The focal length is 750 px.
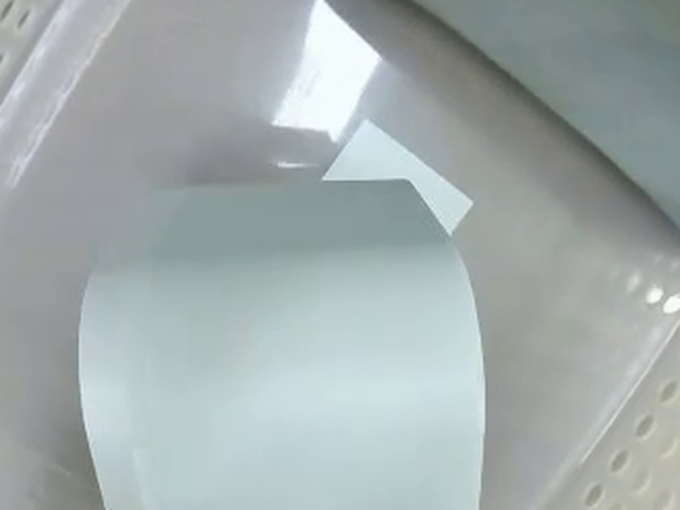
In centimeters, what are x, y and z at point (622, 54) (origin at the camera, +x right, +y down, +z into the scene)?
(5.3, -3.8, 13.1)

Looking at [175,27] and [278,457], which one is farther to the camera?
[175,27]

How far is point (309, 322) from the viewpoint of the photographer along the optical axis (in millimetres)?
86

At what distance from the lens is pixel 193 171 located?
0.188 meters

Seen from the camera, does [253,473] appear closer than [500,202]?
Yes

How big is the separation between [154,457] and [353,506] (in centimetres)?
2.5

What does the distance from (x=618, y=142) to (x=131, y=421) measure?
0.428 feet

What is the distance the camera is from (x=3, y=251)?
0.184m

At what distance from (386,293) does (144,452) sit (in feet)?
0.113

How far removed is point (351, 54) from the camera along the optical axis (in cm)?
18.9

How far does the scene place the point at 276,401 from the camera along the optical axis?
8.3cm

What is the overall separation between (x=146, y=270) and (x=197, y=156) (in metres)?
0.104

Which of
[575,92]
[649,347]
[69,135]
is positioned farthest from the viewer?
[649,347]

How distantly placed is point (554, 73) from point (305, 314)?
0.101 m

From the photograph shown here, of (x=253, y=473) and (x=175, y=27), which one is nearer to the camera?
(x=253, y=473)

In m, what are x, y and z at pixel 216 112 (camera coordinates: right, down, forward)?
(-0.031, -0.036, 0.187)

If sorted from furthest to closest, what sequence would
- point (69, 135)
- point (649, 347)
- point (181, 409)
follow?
point (649, 347)
point (69, 135)
point (181, 409)

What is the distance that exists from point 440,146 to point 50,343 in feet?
0.378

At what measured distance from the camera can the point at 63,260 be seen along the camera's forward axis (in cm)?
18.6

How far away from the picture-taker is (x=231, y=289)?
87 millimetres

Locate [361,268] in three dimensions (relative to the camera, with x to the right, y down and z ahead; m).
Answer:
(0.003, 0.002, 0.090)

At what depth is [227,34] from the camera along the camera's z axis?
0.606 feet

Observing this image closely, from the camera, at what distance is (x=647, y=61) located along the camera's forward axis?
127 millimetres
